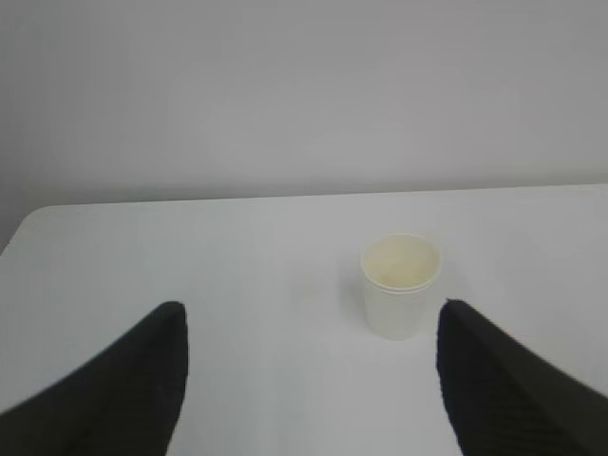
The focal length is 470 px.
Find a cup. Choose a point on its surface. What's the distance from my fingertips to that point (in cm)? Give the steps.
Where the fingertips would meet: at (312, 335), depth: about 12.0 cm
Cup: at (402, 263), depth: about 46.5 cm
Forward = object depth - fingertip depth = 46.5 - 12.0 = 34.5 cm
Right of the fingertips: about 9.5 cm
Down from the fingertips: about 1.9 cm
Total distance = sqrt(forward^2 + right^2 + down^2) = sqrt(34.5^2 + 9.5^2 + 1.9^2) = 35.8 cm
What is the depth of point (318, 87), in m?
0.573
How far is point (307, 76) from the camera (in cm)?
56.3
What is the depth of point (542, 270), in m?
0.526
